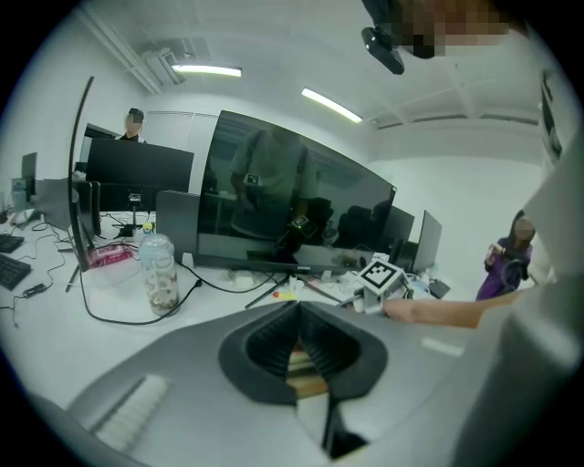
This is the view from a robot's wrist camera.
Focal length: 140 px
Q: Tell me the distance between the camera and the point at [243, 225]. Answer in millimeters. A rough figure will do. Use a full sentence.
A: The z-distance from the camera to the point at [243, 225] is 326 mm.
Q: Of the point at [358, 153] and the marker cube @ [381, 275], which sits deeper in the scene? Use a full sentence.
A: Measured from the camera, the farther of the point at [358, 153] and the marker cube @ [381, 275] is the point at [358, 153].
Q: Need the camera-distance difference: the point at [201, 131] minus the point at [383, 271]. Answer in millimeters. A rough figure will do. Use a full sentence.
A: The point at [201, 131] is more remote from the camera than the point at [383, 271] by 1749 mm.
